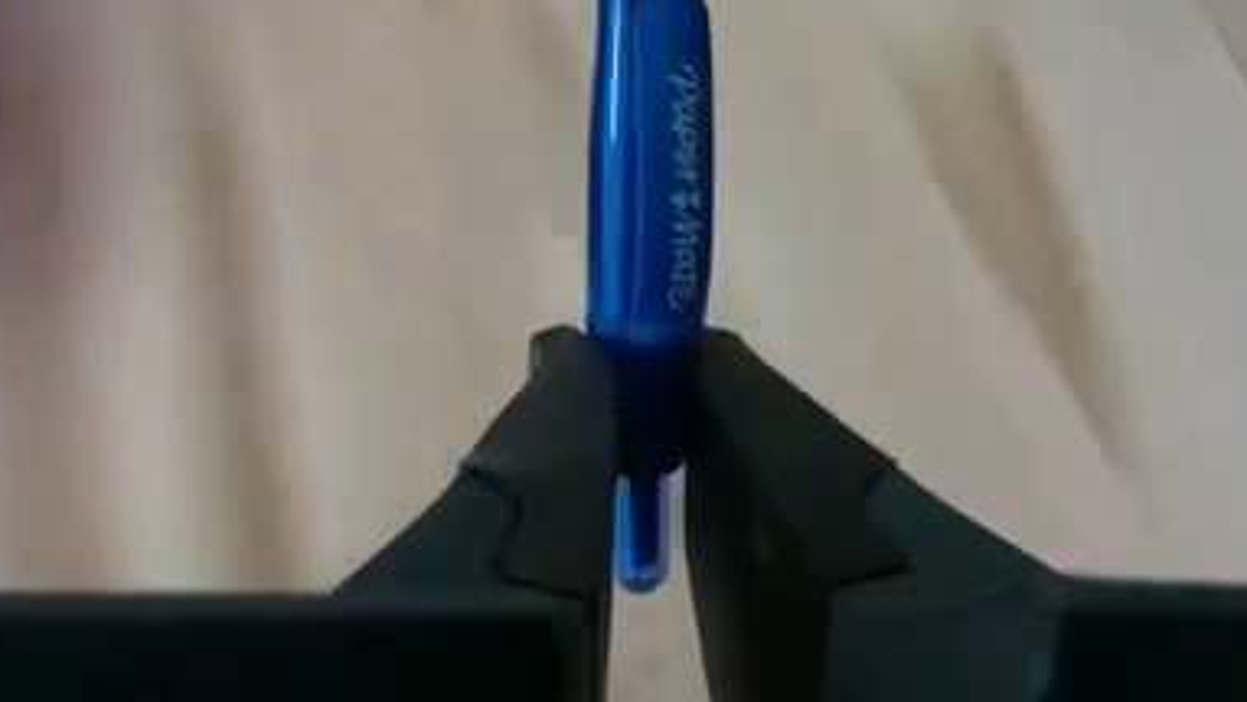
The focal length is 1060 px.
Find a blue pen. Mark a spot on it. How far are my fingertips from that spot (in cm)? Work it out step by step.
Where the fingertips would meet: at (656, 389), depth ~ 11.0 cm
Blue pen: at (644, 99), depth ~ 10.0 cm
Ahead = object depth - fingertip depth = 10.0 - 11.0 = -1.0 cm
Right of the fingertips ~ -0.2 cm
Down from the fingertips ~ -2.9 cm
Total distance = sqrt(ahead**2 + right**2 + down**2) = sqrt((-1.0)**2 + (-0.2)**2 + (-2.9)**2) = 3.1 cm
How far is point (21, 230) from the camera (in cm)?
30.9
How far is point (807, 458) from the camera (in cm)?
7.5
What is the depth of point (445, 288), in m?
0.282
